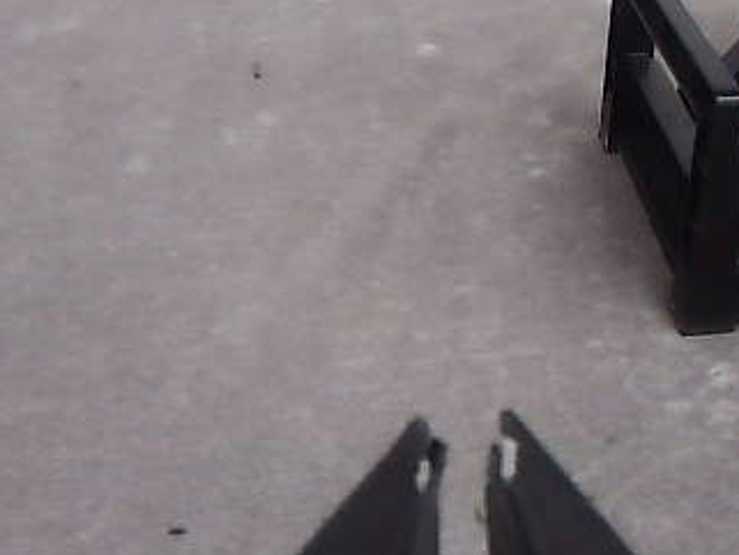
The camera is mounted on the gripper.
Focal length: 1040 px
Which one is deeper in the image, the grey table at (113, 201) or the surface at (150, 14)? surface at (150, 14)
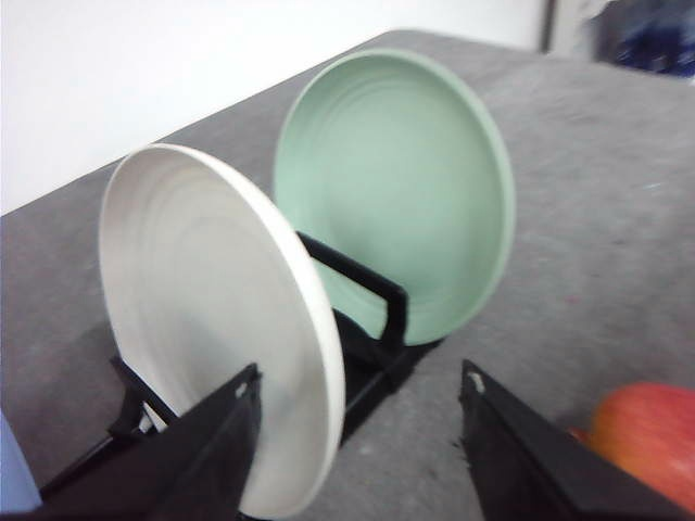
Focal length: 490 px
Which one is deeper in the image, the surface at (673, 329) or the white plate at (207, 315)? surface at (673, 329)
